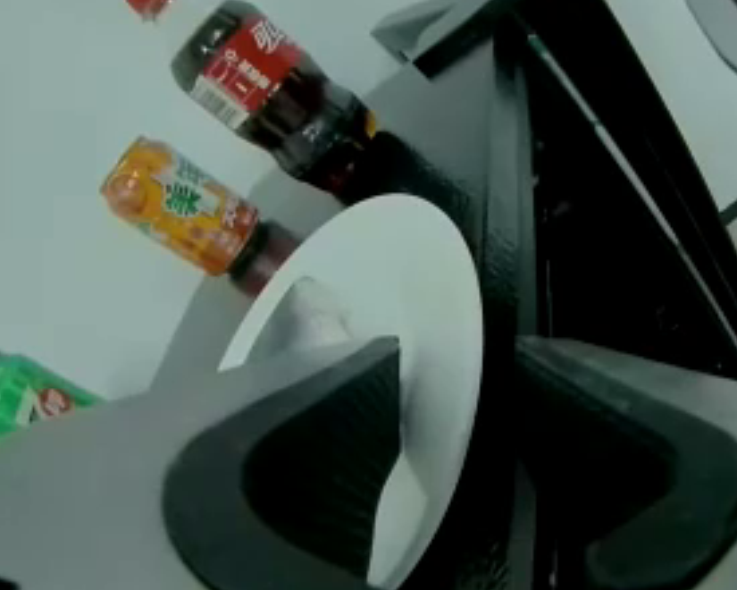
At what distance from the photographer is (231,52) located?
0.551 feet

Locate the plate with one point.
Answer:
(419, 288)

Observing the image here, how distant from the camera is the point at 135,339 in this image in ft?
1.376

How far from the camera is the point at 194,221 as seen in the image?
0.287 meters

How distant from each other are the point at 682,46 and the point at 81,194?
93.5 cm

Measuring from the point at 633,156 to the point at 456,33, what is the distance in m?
0.198

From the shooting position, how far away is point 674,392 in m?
0.074

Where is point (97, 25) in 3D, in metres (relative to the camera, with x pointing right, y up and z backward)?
(-0.421, 0.351, -0.466)

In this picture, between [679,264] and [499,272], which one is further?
[679,264]

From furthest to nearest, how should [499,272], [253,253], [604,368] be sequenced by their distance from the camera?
[253,253] → [499,272] → [604,368]

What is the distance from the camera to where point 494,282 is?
5.27 inches

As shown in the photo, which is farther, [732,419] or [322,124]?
[322,124]

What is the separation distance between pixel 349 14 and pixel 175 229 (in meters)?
0.427

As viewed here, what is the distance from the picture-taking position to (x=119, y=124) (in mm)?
468

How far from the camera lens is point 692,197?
1.043 feet

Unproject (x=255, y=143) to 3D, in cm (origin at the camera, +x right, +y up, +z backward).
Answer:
(-6.3, 7.8, -20.9)

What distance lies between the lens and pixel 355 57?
548 millimetres

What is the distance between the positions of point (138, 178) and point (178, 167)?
29 mm
